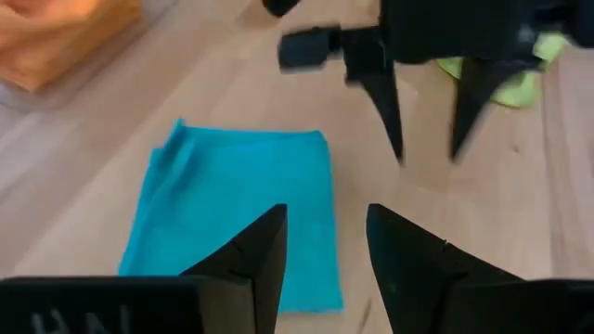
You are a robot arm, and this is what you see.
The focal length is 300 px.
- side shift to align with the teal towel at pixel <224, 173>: 76 millimeters to the left
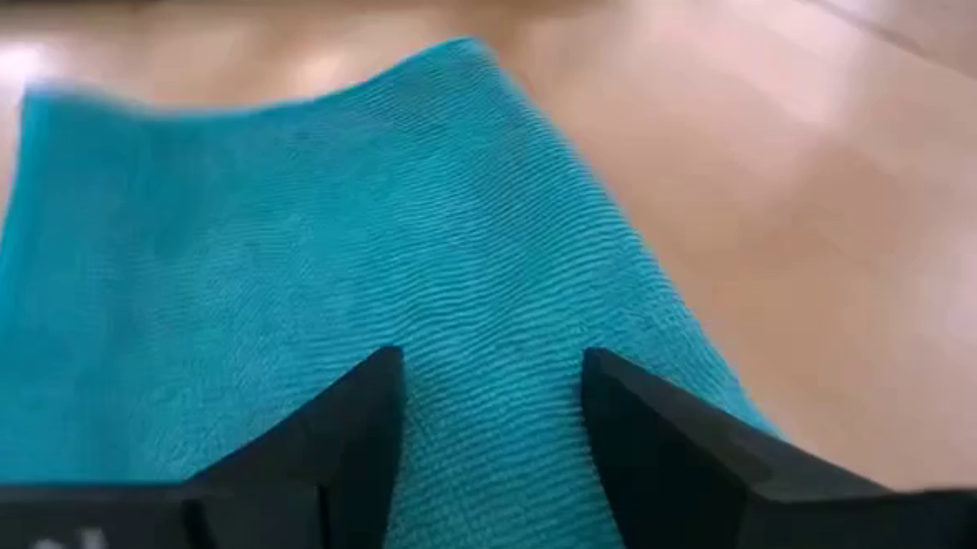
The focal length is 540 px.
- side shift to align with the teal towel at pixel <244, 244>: 63 millimeters to the left
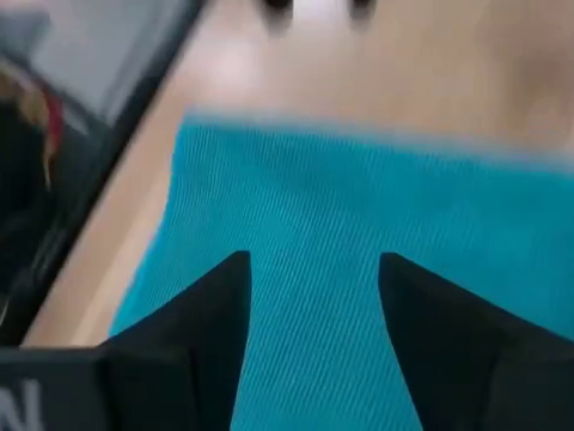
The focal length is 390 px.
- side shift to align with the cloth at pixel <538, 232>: 75 millimeters to the right
